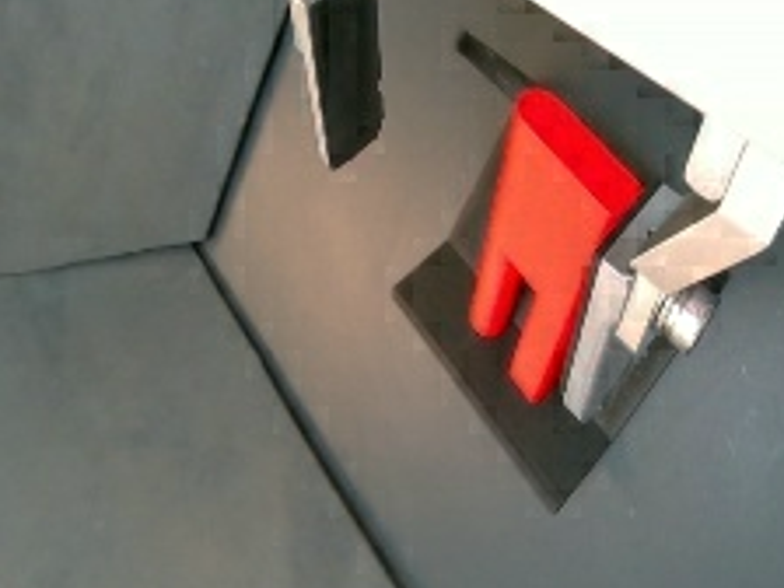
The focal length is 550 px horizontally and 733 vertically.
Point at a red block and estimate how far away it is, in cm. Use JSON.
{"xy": [561, 194], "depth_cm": 19.8}
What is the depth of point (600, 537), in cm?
27.8
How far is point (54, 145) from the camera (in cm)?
38.9
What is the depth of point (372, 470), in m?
0.36
